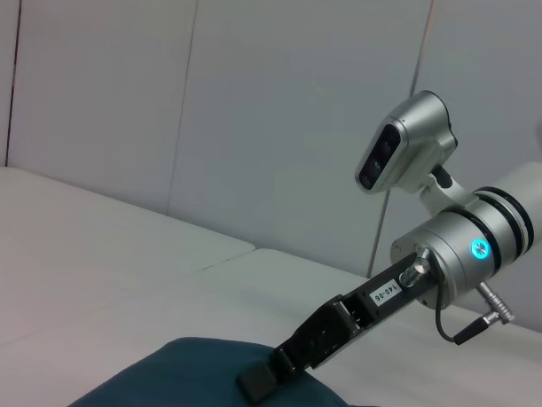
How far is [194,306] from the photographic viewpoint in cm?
59.9

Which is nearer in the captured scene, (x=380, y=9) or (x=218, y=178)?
(x=380, y=9)

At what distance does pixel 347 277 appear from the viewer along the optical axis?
808 millimetres

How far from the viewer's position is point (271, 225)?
0.891m

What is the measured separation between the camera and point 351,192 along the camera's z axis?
0.827 m

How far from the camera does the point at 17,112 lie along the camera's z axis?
3.564ft

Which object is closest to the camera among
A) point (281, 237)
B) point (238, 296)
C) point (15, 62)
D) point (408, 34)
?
point (238, 296)

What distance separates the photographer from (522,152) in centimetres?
72.5

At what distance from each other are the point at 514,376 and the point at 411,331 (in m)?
0.119

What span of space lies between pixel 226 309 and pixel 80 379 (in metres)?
0.209

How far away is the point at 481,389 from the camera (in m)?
0.534

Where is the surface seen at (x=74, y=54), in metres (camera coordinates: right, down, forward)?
(-0.366, -0.278, 1.018)

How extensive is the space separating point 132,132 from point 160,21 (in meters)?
0.200

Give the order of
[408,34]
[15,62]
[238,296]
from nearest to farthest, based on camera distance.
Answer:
[238,296] < [408,34] < [15,62]

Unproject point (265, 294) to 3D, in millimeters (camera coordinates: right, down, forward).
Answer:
(-7, 114, 674)

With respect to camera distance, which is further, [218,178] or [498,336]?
[218,178]

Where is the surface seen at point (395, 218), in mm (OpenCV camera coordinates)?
(184, 22, 805)

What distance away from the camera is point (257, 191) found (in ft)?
2.937

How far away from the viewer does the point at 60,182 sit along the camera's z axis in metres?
1.057

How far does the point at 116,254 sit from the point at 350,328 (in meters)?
0.426

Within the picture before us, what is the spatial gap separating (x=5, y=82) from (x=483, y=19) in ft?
2.838

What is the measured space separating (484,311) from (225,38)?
577 millimetres

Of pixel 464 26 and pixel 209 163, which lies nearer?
pixel 464 26
